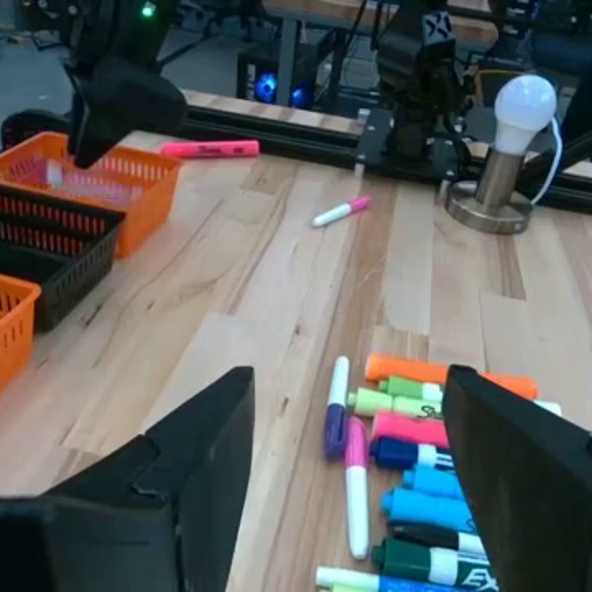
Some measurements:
1. What forward advance puts the fingertips level with the green-labelled marker at (405,559)? Report lengths in metres. Return JSON.
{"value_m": 0.109}
2. What lateral offset separates the green-labelled marker at (405,559) from the gripper's fingertips? Report lengths in metres. Return JSON. Positive means right.
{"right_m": 0.040}
3. In the gripper's own coordinates, how far up or down is the green-labelled marker at (405,559) from its approach axis? Report lengths in metres. Return JSON. Count down as positive.
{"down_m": 0.158}
